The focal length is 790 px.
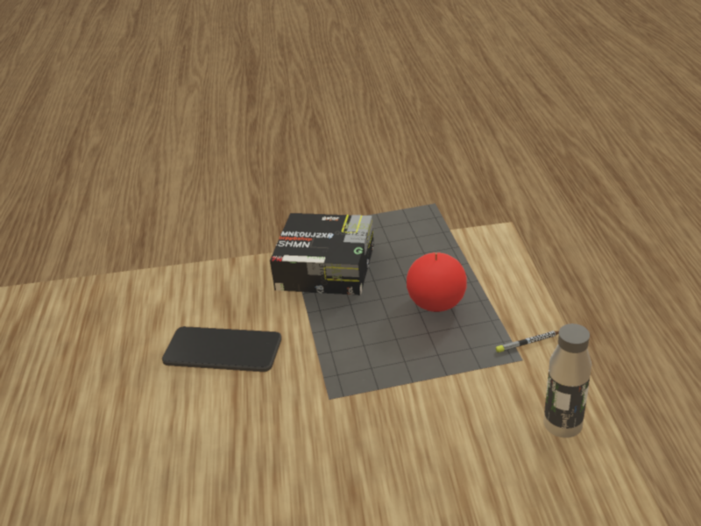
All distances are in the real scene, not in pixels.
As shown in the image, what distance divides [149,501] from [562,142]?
7.104 ft

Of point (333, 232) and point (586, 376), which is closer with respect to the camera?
point (586, 376)

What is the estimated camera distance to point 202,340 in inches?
39.92

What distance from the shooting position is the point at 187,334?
1026 mm

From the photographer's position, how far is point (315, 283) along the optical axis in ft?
3.536

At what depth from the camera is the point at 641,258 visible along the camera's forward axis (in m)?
2.131

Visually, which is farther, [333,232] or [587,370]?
[333,232]

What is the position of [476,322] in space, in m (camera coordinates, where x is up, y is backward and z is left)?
(-0.076, -1.015, -0.161)

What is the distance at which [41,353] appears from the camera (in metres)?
1.029

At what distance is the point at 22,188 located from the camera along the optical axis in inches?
106.06

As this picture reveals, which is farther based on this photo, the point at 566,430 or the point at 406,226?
the point at 406,226

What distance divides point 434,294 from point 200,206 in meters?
1.641

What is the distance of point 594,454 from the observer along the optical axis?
32.84 inches

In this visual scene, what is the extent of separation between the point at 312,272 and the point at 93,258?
144.1 cm

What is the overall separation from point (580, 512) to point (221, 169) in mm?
2105

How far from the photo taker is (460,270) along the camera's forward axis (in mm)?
1008

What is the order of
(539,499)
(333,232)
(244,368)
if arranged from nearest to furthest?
(539,499) < (244,368) < (333,232)

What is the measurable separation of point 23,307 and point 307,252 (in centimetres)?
41.0

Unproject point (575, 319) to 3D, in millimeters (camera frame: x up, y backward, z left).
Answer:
(-140, -1953, -555)

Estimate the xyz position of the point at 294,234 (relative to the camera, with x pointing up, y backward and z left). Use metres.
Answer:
(0.040, -1.112, 0.078)

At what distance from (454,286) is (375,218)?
26.7cm

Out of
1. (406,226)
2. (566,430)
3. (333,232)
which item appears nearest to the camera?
(566,430)

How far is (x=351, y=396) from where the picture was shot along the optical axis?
3.041ft
